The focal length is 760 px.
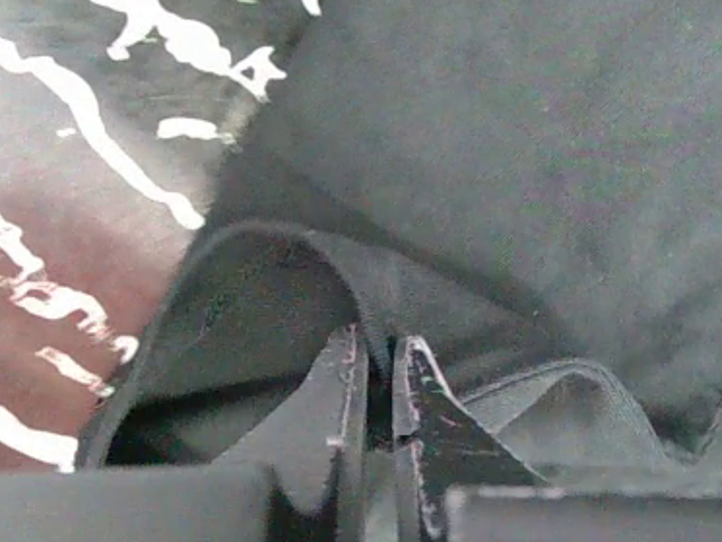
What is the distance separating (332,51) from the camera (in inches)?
6.65

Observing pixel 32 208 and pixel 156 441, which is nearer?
pixel 32 208

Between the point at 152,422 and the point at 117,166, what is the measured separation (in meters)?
0.071

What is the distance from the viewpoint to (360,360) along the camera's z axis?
129 mm

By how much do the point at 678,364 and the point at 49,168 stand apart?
0.171m

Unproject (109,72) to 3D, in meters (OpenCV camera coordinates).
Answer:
(-0.057, -0.045, 0.173)

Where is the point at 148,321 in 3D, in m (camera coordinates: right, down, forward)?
(-0.056, 0.013, 0.202)

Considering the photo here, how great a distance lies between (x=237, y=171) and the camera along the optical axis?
0.183 meters

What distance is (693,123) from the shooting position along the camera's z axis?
0.579 feet

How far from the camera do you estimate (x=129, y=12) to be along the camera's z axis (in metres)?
0.167

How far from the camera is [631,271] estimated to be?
193 mm

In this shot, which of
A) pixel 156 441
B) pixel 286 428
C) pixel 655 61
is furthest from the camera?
pixel 156 441

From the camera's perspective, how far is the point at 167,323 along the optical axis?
198 mm

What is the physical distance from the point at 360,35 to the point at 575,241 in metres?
0.074

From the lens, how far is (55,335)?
207 mm

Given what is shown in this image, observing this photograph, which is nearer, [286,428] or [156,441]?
[286,428]

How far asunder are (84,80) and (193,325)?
0.065m

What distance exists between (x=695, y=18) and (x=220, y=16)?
0.349 feet

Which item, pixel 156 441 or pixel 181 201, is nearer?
pixel 181 201

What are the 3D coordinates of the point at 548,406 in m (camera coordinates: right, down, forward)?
(0.051, 0.037, 0.206)

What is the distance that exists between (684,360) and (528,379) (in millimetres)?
47

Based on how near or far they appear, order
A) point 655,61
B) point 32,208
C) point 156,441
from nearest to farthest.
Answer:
point 655,61 → point 32,208 → point 156,441

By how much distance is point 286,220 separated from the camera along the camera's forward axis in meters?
0.189
